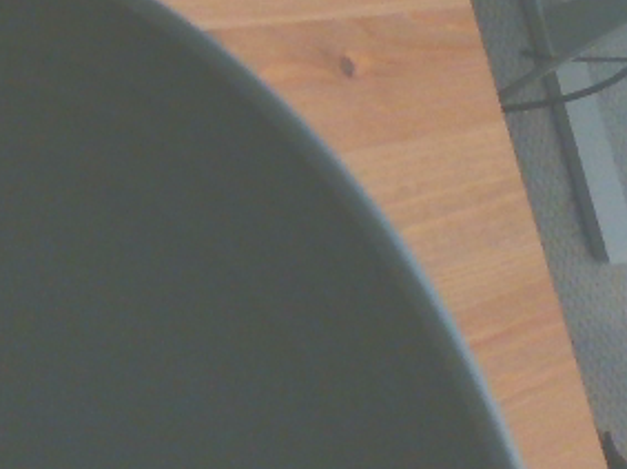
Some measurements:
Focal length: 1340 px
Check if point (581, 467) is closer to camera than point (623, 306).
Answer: Yes.
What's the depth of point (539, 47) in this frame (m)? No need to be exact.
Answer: 2.0
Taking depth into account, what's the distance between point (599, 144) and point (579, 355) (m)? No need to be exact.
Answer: 0.3
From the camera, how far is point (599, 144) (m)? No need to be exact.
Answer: 2.0
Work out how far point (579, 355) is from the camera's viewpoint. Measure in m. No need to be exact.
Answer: 1.9
